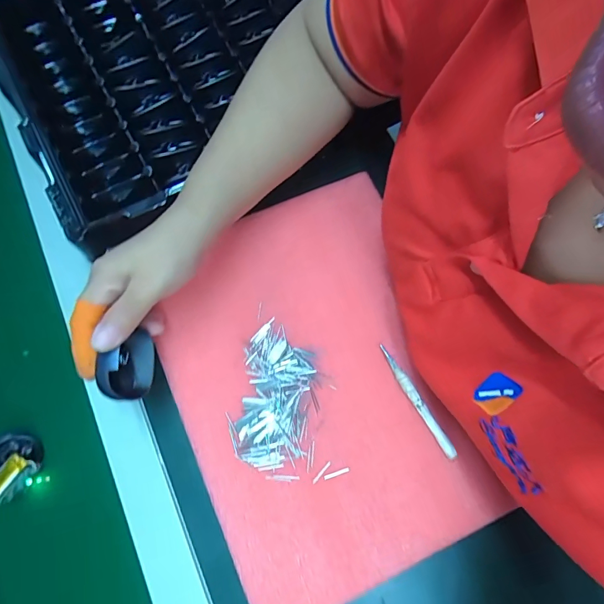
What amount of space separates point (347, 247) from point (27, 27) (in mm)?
461

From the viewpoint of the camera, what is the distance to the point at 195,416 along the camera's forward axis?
1.105 ft

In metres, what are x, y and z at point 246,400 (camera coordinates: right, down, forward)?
(-0.050, 0.088, 0.340)

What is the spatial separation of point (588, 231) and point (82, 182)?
43.7cm

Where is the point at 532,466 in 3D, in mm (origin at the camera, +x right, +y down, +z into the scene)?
(121, 87, 197)

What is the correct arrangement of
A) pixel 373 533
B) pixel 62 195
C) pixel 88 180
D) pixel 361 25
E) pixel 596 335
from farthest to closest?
1. pixel 88 180
2. pixel 62 195
3. pixel 373 533
4. pixel 361 25
5. pixel 596 335

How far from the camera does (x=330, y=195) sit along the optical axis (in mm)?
401

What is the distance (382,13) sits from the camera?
0.252 m

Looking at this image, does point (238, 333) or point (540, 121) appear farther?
point (238, 333)

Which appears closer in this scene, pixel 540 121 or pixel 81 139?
pixel 540 121

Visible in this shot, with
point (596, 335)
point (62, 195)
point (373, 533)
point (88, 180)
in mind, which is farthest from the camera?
point (88, 180)

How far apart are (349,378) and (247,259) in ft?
0.485

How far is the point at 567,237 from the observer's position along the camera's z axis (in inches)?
7.87

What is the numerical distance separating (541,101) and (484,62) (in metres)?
0.049

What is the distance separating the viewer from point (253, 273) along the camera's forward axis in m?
0.369

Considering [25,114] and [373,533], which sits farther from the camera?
[25,114]

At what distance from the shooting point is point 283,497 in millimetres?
320

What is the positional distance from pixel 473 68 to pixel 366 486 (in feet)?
1.008

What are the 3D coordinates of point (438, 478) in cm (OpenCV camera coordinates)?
(11.6, 15.0, 32.0)

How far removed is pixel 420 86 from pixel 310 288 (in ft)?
0.619

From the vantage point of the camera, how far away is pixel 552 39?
167 millimetres

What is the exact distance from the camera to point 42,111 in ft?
1.326

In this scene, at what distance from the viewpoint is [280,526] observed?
1.031 feet
